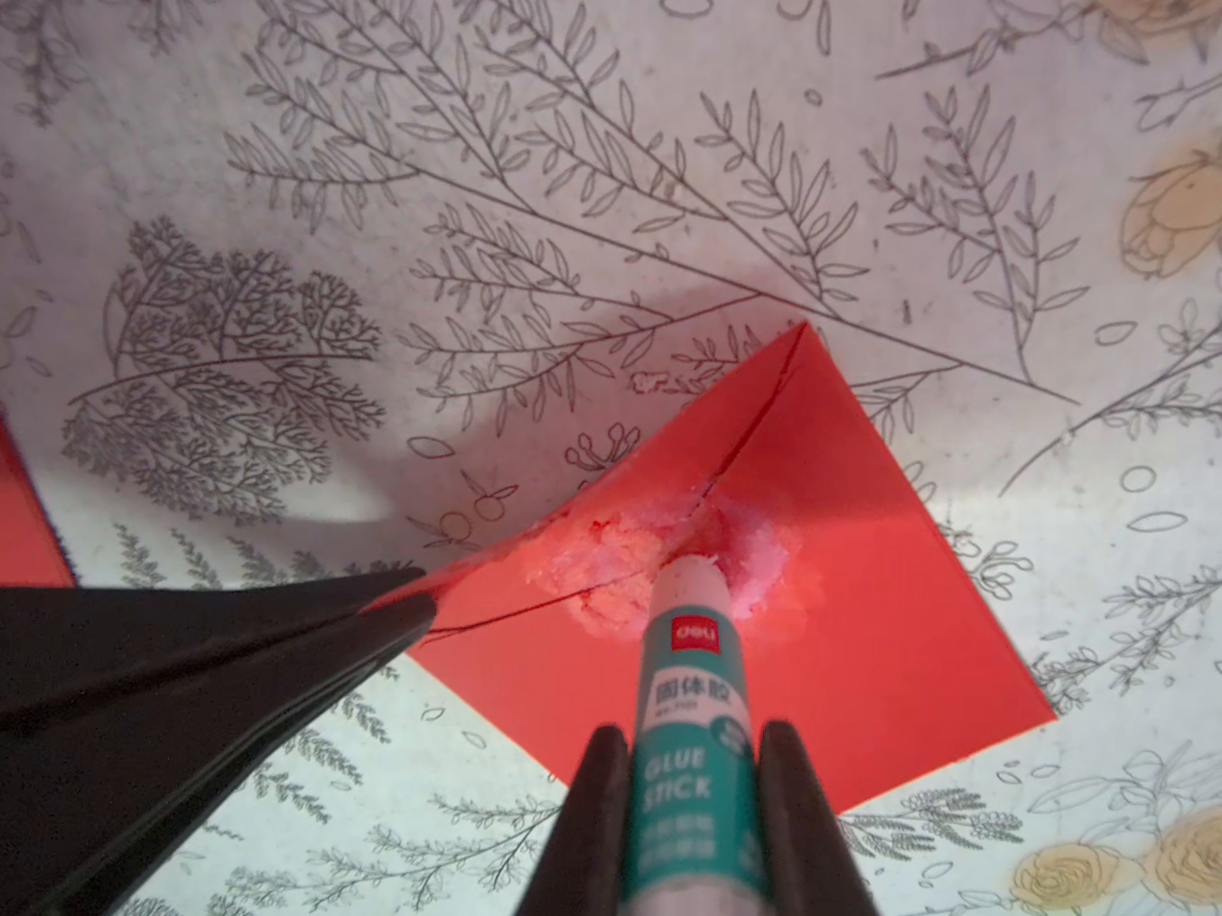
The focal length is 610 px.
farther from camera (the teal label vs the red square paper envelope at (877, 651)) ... The red square paper envelope.
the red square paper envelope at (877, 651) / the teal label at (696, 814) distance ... 4 in.
